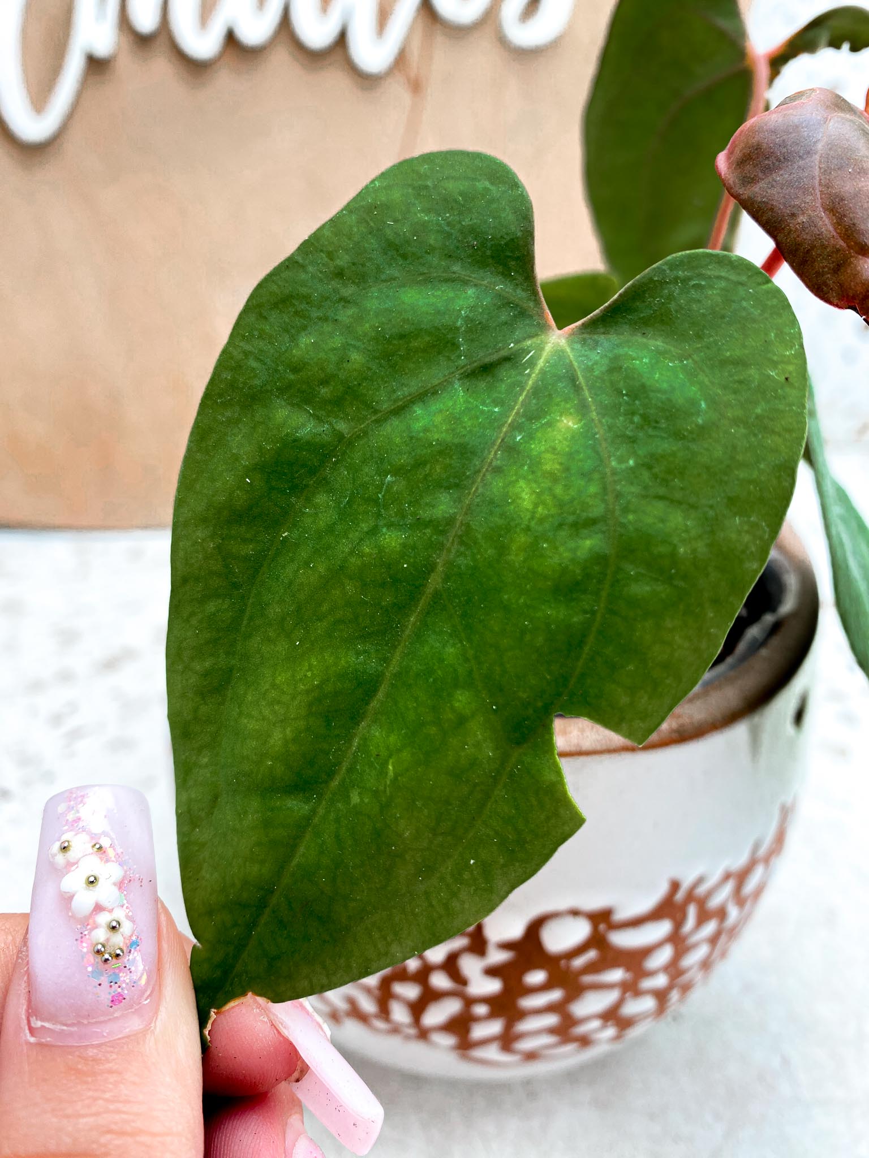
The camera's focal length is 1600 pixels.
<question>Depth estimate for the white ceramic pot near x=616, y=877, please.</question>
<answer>Somewhere near 0.248 meters.</answer>
